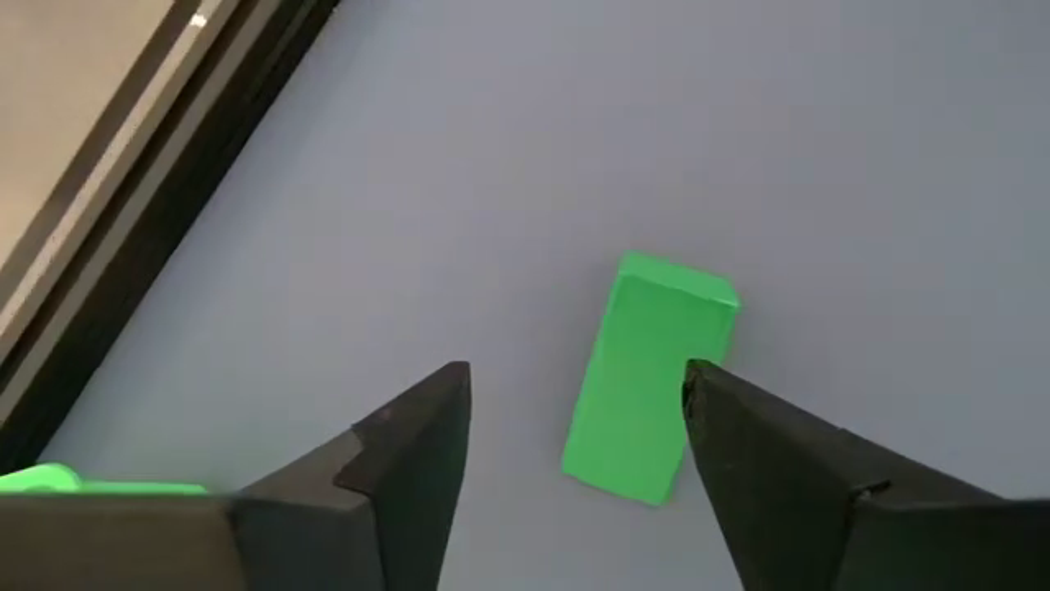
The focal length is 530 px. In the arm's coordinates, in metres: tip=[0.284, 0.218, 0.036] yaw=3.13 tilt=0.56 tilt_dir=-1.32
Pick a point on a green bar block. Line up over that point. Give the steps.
Green bar block: at (648, 378)
Where the gripper would land: (586, 394)
Error right in the picture ≈ 0.015 m
Error up in the picture ≈ 0.003 m
Picture right, in the arm's axes = (cos(yaw), sin(yaw)) = (cos(3.13), sin(3.13)) = (-1.000, 0.012)
Picture up, in the arm's axes = (-sin(yaw), cos(yaw)) = (-0.012, -1.000)
Move = error right × picture right + error up × picture up = 0.015 × (-1.000, 0.012) + 0.003 × (-0.012, -1.000) = (-0.015, -0.003) m
Goal = tip + move = (0.284, 0.218) + (-0.015, -0.003) = (0.269, 0.215) m
Length of the move = √((-0.015)² + (-0.003)²) = 0.015 m
Lined up to begin with (within 0.02 m)? 0.015 < 0.02, so yes
